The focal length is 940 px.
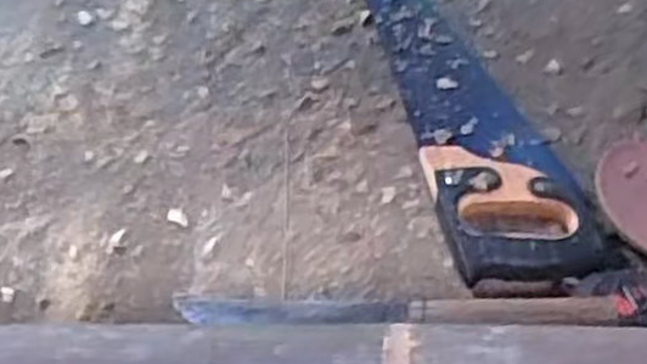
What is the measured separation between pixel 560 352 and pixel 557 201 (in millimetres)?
246

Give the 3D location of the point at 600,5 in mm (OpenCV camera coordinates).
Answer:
(270, -173, 930)

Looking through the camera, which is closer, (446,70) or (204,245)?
(204,245)

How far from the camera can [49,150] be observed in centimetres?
81.8

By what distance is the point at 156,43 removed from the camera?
35.69 inches

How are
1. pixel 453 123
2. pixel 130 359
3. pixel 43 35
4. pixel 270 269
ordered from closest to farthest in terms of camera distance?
pixel 130 359
pixel 270 269
pixel 453 123
pixel 43 35

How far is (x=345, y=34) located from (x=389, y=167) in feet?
0.58

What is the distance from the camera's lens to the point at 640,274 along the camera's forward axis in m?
0.70

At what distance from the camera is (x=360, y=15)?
93.4 cm

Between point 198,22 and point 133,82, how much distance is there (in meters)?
0.10

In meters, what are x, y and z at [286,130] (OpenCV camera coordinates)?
(-0.033, -0.045, 0.834)

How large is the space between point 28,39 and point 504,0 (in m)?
0.47

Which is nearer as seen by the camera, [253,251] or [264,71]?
[253,251]

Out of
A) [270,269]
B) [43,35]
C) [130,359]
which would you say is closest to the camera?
[130,359]

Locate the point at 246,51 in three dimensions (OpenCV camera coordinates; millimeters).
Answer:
(-74, -125, 900)

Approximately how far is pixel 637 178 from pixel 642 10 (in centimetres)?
23.2

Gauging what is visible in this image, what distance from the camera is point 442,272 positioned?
2.400 feet

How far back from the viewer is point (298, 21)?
932 millimetres

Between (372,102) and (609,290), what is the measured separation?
0.28 m

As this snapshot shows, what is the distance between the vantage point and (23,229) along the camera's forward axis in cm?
76.1

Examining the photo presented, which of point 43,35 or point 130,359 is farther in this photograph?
point 43,35

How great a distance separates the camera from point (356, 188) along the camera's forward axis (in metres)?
0.79

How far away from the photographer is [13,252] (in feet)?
2.44
